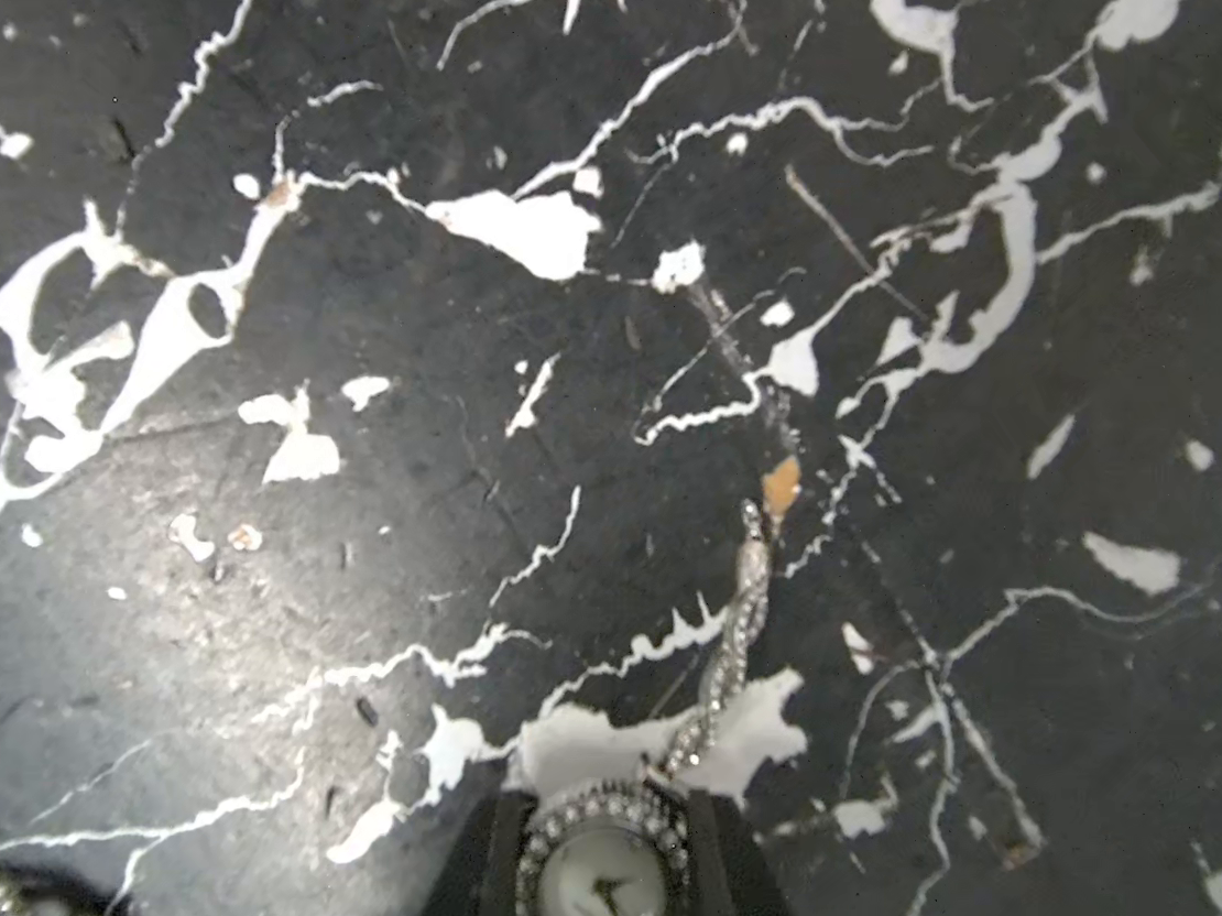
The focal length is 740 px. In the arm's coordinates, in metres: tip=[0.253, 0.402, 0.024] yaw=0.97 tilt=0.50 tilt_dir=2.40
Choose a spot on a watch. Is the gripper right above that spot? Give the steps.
Watch: at (600, 891)
Spot straight below the gripper: (651, 837)
Offset right in the image ≈ -0.006 m
Offset up in the image ≈ -0.003 m
Image right, in the arm's axes = (cos(yaw), sin(yaw)) = (cos(0.97), sin(0.97)) = (0.565, 0.825)
Image up, in the arm's axes = (-sin(yaw), cos(yaw)) = (-0.825, 0.565)
Move = offset right × image right + offset up × image up = -0.006 × (0.565, 0.825) + (-0.003) × (-0.825, 0.565) = (-0.001, -0.007) m
New position = tip + move = (0.253, 0.402) + (-0.001, -0.007) = (0.252, 0.395) m
Length of the move = √((-0.001)² + (-0.007)²) = 0.007 m
Lined up (within 0.02 m)? 0.007 < 0.02, so yes
